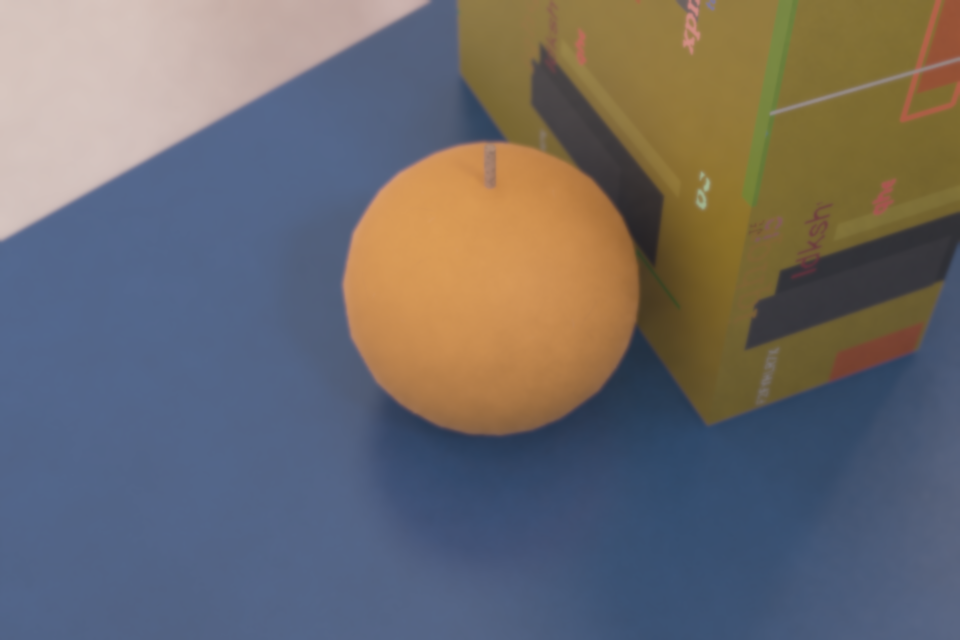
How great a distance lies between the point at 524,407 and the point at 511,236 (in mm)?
38

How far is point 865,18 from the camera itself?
0.214 metres

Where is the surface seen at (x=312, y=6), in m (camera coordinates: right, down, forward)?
(-0.077, -0.144, 0.551)

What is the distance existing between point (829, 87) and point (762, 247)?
1.52 inches

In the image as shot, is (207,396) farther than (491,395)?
Yes

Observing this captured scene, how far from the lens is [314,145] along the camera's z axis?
366 millimetres

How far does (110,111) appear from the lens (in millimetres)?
498

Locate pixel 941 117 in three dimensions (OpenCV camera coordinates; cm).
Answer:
(9.3, -4.1, 24.3)

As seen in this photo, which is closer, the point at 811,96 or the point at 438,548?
the point at 811,96

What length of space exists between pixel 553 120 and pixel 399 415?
0.302 ft

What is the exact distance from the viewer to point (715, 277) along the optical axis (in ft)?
0.859

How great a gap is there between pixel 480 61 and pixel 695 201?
0.128 m

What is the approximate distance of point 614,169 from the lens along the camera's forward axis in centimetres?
29.6

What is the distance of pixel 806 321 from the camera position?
27.5 centimetres

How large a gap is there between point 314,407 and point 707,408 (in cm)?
9.6

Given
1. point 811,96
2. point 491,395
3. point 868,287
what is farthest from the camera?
point 868,287

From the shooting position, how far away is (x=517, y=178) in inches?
10.16

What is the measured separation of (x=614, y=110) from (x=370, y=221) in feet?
0.216

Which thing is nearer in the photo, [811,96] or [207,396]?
[811,96]

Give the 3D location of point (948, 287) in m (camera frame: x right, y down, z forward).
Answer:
(0.125, -0.009, 0.321)

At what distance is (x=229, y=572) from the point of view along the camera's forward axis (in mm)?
264

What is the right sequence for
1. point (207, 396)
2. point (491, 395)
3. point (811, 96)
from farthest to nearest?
point (207, 396) → point (491, 395) → point (811, 96)

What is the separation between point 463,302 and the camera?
24.6 cm
